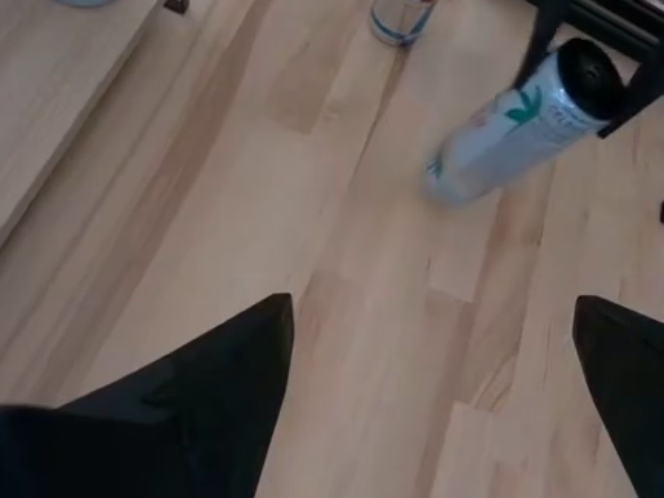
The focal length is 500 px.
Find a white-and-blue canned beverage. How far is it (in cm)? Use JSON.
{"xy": [552, 112], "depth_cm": 29.6}
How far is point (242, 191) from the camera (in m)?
0.389
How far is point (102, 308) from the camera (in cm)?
33.6
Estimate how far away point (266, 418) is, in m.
0.085
